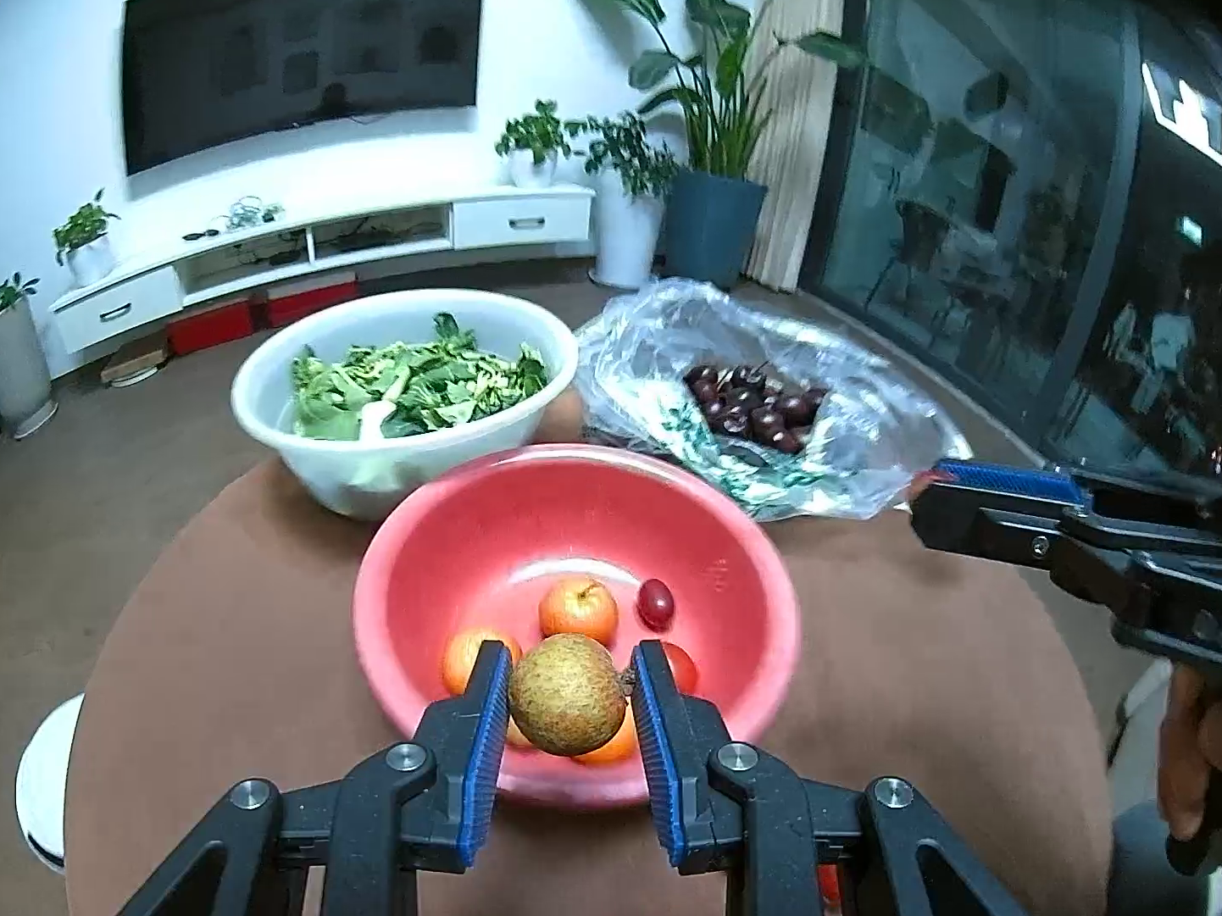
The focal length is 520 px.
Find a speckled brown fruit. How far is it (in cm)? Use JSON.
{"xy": [569, 702], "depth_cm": 10.4}
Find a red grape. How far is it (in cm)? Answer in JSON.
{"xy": [653, 598], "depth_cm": 27.6}
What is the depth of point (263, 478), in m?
0.352
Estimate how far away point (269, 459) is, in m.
0.369
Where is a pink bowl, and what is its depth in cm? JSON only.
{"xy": [469, 552], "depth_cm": 28.0}
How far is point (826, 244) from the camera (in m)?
2.198
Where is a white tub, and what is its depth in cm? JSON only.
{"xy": [357, 480], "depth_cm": 27.4}
